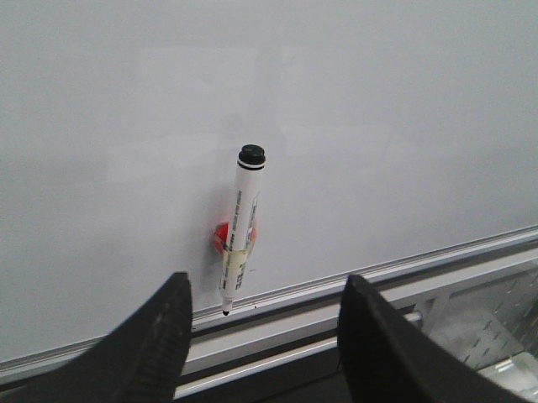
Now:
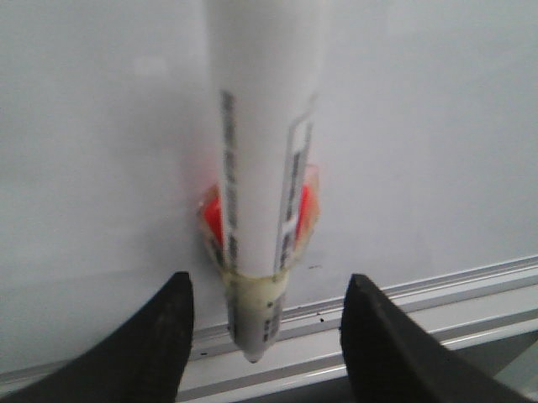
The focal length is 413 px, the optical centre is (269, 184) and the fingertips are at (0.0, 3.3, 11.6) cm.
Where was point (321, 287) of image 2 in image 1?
[255, 285]
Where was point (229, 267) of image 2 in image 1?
[229, 248]
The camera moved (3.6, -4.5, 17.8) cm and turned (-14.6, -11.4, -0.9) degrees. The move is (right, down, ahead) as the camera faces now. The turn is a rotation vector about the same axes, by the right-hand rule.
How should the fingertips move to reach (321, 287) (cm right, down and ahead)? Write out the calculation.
Same point in image 1: (255, 285)
Lens distortion: small
Corrected for the turn = (255, 285) rotated by (14.6, 11.4, 0.9) degrees = (337, 178)
Shift in y = 178 - 287 = -109 px
Pixels from centre = 178 - 184 = -6 px
Depth = (focal length * move down - pixels from centre * move ahead) / shift = (413 * (-4.5) - (-6) * 17.8) / (-109) = (-1858.5 - (-106.8)) / (-109) = -1751.7 / (-109) = 16.1 cm
Right of the camera = (x - centre x) * depth / focal length = (321 - 269) * 16.1 / 413 = 2.0 cm
Down from the camera = (y - centre y) * depth / focal length = (287 - 184) * 16.1 / 413 = 4.0 cm
Offset = (right, down, depth) - fingertips = (2.0, 4.0, 16.1) - (0.0, 3.3, 11.6) = (2.0, 0.7, 4.5) cm
Would closing now pinch that exact spot? no
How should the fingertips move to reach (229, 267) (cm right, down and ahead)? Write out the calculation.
Same point in image 1: (229, 248)
Lens distortion: small
Corrected for the turn = (229, 248) rotated by (14.6, 11.4, 0.9) degrees = (312, 142)
Shift in y = 142 - 267 = -125 px
Pixels from centre = 142 - 184 = -42 px
Depth = (focal length * move down - pixels from centre * move ahead) / shift = (413 * (-4.5) - (-42) * 17.8) / (-125) = (-1858.5 - (-747.6)) / (-125) = -1110.9 / (-125) = 8.9 cm
Right of the camera = (x - centre x) * depth / focal length = (229 - 269) * 8.9 / 413 = -0.9 cm
Down from the camera = (y - centre y) * depth / focal length = (267 - 184) * 8.9 / 413 = 1.8 cm
Offset = (right, down, depth) - fingertips = (-0.9, 1.8, 8.9) - (0.0, 3.3, 11.6) = (-0.9, -1.5, -2.7) cm
Would closing now pinch that exact spot? no
